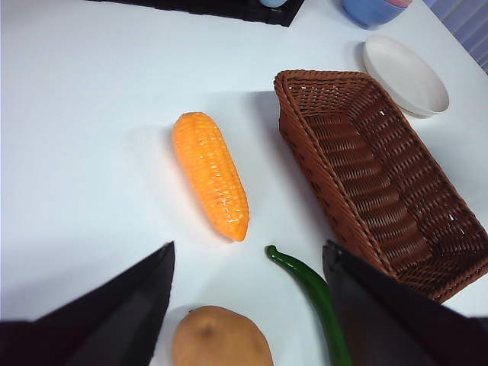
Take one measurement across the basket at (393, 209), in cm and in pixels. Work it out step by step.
Actual size ≈ 28.7 cm
Opposite edges: (295, 70), (453, 294)
Size in pixels = sqrt((453 - 295)^2 + (294 - 70)^2) = 274 px
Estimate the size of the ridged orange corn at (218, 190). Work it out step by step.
Actual size ≈ 13.3 cm
Opposite edges: (185, 114), (241, 240)
Size in pixels = sqrt((241 - 185)^2 + (240 - 114)^2) = 138 px
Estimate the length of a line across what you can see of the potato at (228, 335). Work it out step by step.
Actual size ≈ 6.1 cm
Opposite edges: (174, 335), (263, 335)
Size in pixels = 263 - 174 = 89 px
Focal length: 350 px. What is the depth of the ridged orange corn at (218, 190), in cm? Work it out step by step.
Distance from the camera = focal length * actual size / size in pixels = 350 * 13.3 / 138 = 33.7 cm
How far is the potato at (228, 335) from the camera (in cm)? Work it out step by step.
Distance from the camera = focal length * actual size / size in pixels = 350 * 6.1 / 89 = 24.0 cm
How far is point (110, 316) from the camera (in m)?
0.082
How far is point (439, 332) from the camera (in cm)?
6.7
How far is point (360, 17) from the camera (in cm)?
71.4
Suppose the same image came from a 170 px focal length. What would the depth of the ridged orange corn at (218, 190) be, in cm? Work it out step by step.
Distance from the camera = focal length * actual size / size in pixels = 170 * 13.3 / 138 = 16.4 cm
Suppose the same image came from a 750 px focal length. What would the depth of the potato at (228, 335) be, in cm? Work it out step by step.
Distance from the camera = focal length * actual size / size in pixels = 750 * 6.1 / 89 = 51.4 cm
